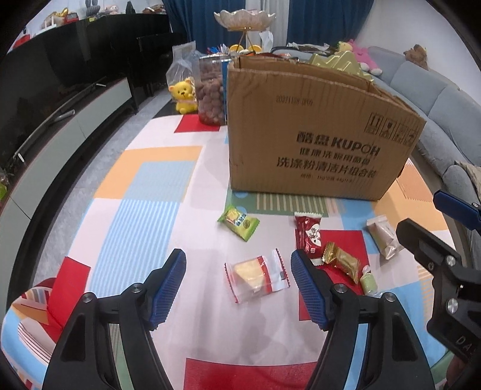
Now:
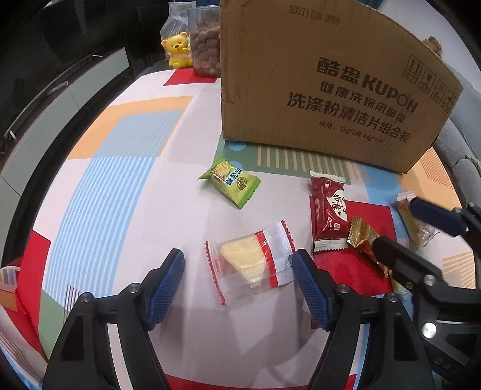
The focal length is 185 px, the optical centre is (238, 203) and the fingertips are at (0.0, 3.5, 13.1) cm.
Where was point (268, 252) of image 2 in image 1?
[265, 270]
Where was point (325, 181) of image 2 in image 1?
[305, 219]
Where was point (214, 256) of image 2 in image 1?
[230, 273]
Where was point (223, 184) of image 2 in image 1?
[234, 225]
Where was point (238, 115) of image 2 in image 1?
[242, 174]
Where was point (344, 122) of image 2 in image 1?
[320, 172]
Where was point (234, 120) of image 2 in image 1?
[239, 177]
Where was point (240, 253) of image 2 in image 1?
[247, 270]
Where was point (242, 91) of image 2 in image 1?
[244, 157]
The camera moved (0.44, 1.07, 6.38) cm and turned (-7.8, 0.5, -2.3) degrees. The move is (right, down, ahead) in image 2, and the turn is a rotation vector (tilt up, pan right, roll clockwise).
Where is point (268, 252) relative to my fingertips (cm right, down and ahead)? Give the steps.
Match in image 1: (265, 270)
Lens distortion: small
With the camera's turn undone = (265, 270) rotated by (7.8, -0.5, 2.3) degrees = (260, 244)
Disparity in x = 260 − 268 = -8 px, too small to triangulate
Depth by eye ≈ 11.1 cm
Right of the camera = (x − centre x) × depth ÷ focal length = (268 − 238) × 11.1 ÷ 185 = 1.8 cm
Down from the camera = (y − centre y) × depth ÷ focal length = (252 − 203) × 11.1 ÷ 185 = 2.9 cm
From the fingertips = (right, down, depth) − fingertips = (1.8, 2.9, 11.1) − (0.0, 3.5, 13.1) = (1.8, -0.6, -2.0) cm
If I closed now, would that point be between the fingertips? yes
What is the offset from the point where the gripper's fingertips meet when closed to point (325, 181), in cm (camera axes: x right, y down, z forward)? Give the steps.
Match in image 1: (305, 219)
Lens distortion: too large to triangulate
Depth by eye ≈ 13.2 cm
Right of the camera ≈ 6.8 cm
Down from the camera ≈ -1.7 cm
From the fingertips = (right, down, depth) − fingertips = (6.8, -1.7, 13.2) − (0.0, 3.5, 13.1) = (6.8, -5.2, 0.1) cm
If I closed now, would that point be between the fingertips? no
